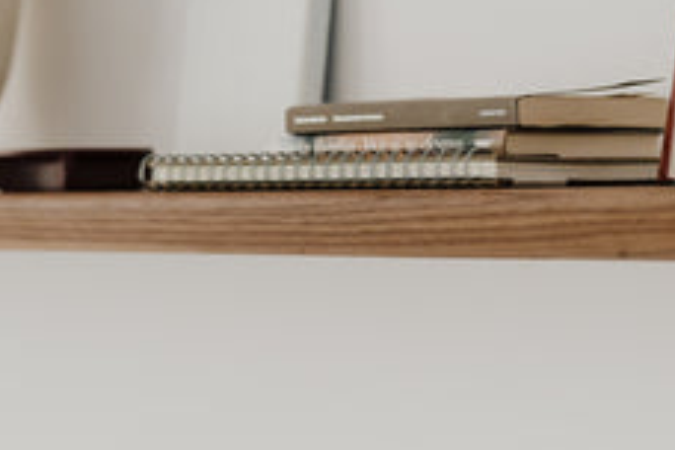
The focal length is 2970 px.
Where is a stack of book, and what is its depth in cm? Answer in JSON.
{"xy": [448, 146], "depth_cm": 171.5}
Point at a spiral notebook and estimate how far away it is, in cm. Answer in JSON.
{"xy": [383, 170], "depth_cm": 173.8}
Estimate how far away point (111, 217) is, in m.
1.866
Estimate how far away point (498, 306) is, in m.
1.942
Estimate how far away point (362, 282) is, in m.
2.020
